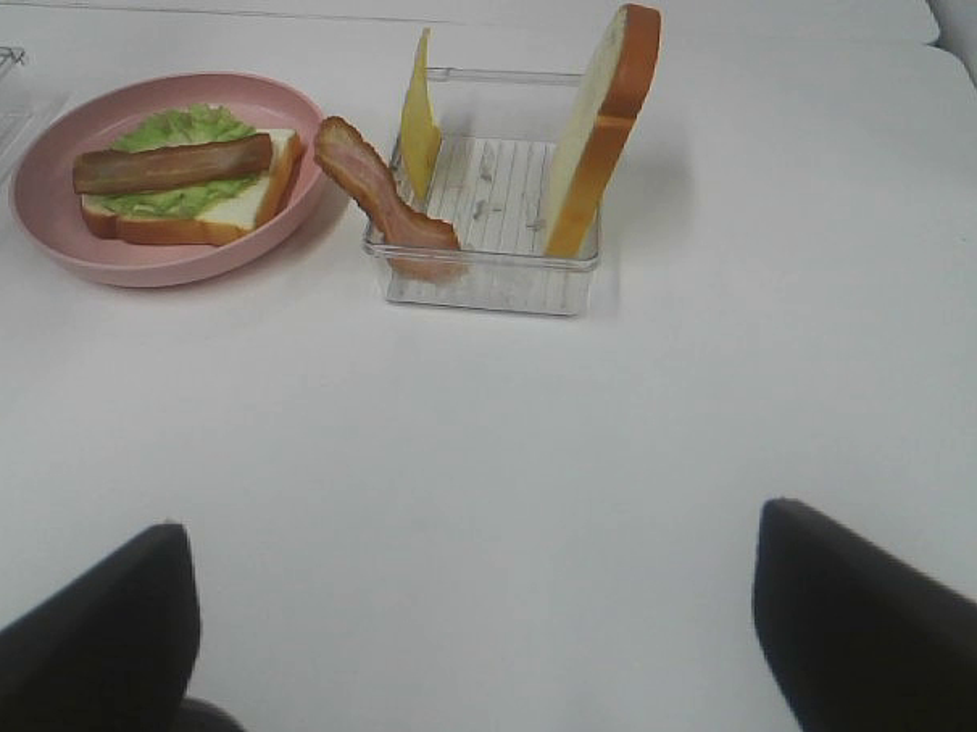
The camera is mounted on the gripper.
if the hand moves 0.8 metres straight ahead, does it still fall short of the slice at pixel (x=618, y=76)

No

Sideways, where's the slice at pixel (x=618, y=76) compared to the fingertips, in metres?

Taken left-right from the claw, the slice at pixel (x=618, y=76) is located 0.084 metres right.

